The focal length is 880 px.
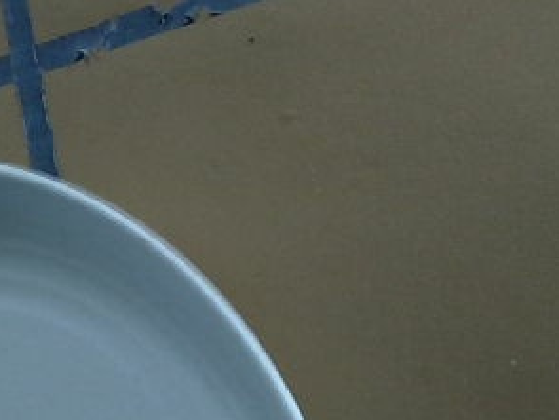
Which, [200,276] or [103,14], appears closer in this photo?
[200,276]

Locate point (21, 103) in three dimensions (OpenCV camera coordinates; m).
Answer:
(-0.084, -0.035, 0.282)

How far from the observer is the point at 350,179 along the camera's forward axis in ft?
0.845

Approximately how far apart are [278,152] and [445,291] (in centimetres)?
6.2

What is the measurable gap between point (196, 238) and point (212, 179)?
1.8 centimetres

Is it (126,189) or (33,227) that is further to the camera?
(126,189)

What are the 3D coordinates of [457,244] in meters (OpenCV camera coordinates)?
(0.048, 0.010, 0.249)

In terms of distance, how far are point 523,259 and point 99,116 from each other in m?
0.133

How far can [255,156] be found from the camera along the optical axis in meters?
0.264

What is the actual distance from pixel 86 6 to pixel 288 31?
68 mm

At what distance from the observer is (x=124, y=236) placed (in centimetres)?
24.2

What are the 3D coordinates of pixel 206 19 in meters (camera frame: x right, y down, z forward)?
(-0.023, -0.059, 0.272)

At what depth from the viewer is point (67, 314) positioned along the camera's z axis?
0.820ft

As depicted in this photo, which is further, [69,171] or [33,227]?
[69,171]

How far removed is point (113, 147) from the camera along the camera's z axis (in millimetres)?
274

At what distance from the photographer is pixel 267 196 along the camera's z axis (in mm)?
262

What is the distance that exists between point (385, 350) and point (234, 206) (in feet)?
0.198

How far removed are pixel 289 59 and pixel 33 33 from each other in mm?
87

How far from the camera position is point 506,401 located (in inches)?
9.51

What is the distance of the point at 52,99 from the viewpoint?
28.1 centimetres

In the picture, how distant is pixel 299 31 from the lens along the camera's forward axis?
0.872ft
